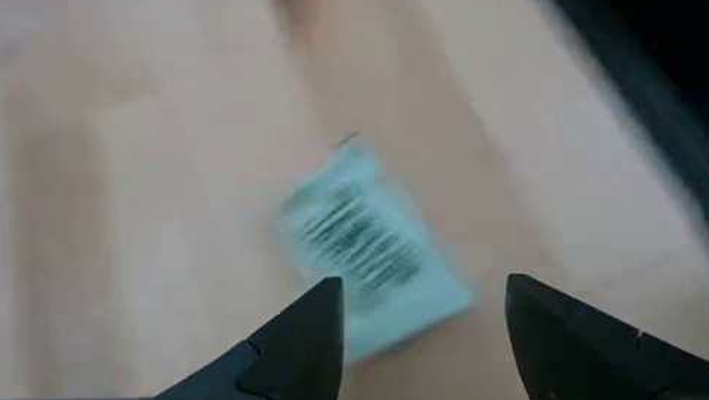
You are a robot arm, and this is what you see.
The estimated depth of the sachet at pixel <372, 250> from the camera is 5 in.
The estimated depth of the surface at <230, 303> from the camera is 5 in.
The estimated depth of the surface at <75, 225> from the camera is 5 in.
